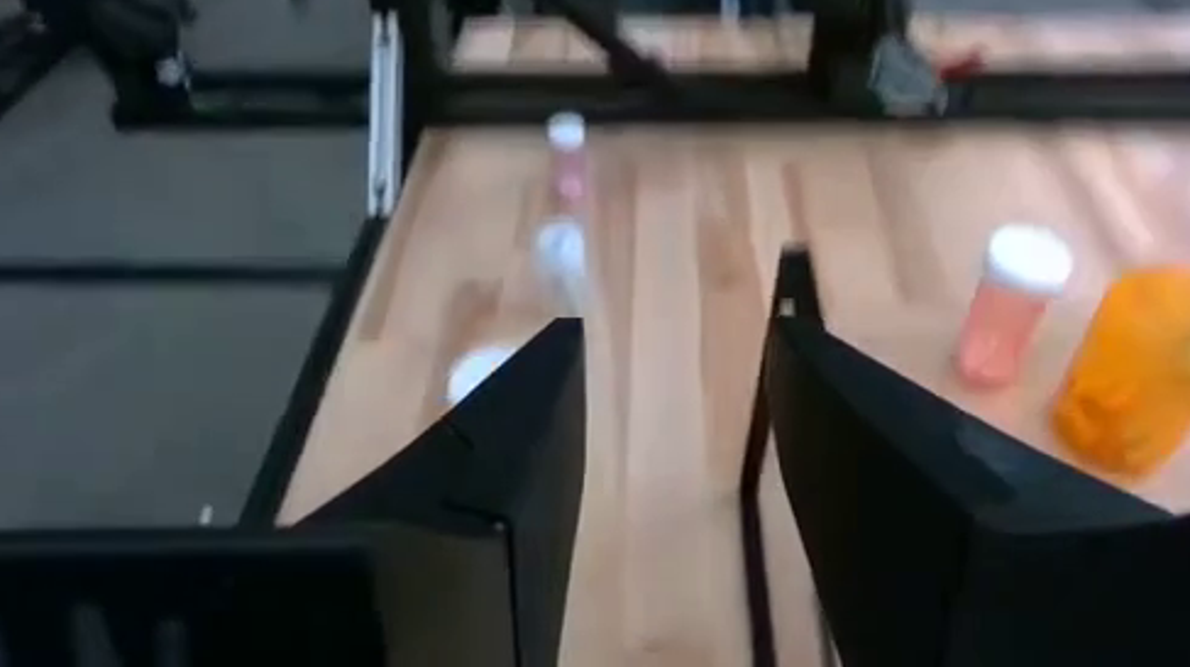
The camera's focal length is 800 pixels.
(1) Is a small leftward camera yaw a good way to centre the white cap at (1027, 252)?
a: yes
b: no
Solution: b
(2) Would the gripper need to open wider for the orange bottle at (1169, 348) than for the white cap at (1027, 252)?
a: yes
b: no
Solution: a
